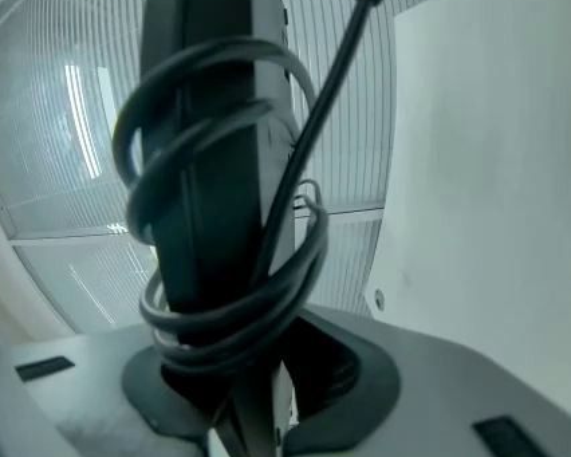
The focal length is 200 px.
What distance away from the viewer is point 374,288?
60.2 centimetres

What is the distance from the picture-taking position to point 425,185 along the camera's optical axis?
1.072 ft

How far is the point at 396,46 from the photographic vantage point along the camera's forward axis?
29.1 centimetres

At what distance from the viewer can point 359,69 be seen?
0.323 meters

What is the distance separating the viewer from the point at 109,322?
732 millimetres

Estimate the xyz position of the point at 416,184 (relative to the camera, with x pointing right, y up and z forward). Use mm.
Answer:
(253, 77, 351)

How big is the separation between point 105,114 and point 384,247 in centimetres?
76.5

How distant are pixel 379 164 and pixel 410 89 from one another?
0.184 meters

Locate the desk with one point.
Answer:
(535, 161)

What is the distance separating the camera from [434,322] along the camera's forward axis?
1.100ft

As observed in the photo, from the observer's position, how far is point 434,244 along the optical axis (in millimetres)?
327

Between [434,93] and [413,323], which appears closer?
[434,93]

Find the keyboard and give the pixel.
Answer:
(200,78)

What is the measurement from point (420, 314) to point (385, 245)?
18.9 cm

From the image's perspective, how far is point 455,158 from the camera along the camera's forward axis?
246 millimetres

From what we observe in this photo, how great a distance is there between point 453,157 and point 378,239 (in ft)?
1.059

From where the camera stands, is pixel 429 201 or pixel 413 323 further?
pixel 413 323

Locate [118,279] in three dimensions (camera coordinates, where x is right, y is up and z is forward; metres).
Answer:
(-0.576, -0.202, 0.585)

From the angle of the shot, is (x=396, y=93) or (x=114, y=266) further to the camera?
(x=114, y=266)
